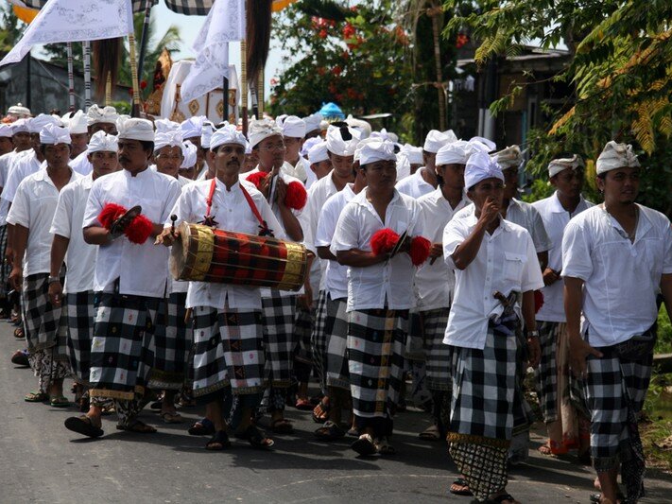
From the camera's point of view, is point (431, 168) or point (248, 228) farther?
point (431, 168)

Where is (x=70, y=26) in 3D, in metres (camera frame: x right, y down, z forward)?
(-2.65, -2.25, 20.54)

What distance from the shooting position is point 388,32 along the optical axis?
4520cm

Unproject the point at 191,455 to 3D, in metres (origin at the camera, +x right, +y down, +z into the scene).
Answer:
(-0.96, 1.35, 13.65)

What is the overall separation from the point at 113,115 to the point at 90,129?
833 mm

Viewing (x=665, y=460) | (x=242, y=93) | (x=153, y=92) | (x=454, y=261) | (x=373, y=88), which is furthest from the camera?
(x=373, y=88)

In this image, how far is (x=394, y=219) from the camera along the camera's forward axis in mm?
14615

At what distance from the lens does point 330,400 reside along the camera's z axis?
50.3ft

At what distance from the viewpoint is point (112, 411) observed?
1623cm

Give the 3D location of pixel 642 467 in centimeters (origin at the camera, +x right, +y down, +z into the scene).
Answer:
(176, 124, 1180)

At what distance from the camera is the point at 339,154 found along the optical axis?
16.9 metres

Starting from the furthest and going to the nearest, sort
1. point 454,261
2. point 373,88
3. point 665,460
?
point 373,88
point 665,460
point 454,261

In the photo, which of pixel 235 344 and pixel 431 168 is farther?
pixel 431 168

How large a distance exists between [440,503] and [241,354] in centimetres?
257

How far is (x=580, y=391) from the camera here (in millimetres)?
12504

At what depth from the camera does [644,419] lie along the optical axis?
16826 mm

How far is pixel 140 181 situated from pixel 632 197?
435cm

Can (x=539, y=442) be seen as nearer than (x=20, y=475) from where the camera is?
No

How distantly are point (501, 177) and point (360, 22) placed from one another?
3251 cm

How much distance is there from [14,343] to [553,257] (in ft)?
27.9

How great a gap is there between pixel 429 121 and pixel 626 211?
29305 mm

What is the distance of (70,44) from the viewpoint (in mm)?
25649

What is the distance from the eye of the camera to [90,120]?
786 inches
